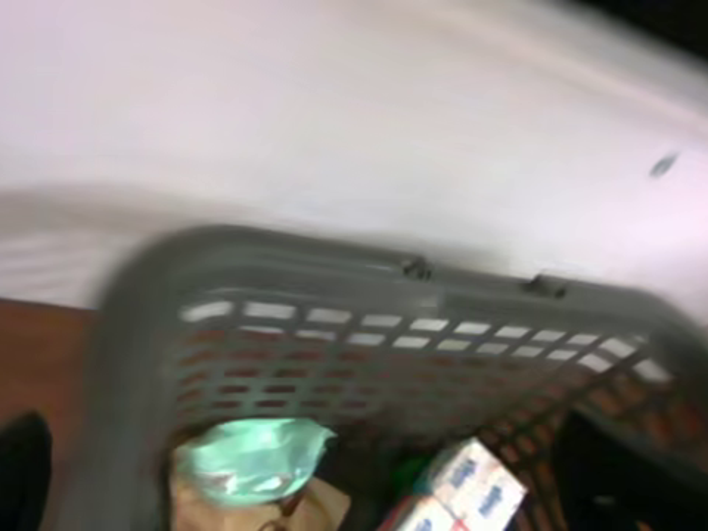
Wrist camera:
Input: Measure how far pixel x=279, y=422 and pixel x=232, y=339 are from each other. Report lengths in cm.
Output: approx 12.3 centimeters
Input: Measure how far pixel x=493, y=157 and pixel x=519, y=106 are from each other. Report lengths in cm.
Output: approx 4.5 centimeters
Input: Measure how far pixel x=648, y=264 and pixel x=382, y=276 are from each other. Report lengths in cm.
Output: approx 39.2 centimeters
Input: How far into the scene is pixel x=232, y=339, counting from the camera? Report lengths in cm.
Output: About 28.0 centimeters from the camera.
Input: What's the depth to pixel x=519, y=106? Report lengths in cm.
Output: 35.8 centimeters or so.
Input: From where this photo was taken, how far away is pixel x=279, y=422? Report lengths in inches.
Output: Looks like 14.7 inches.
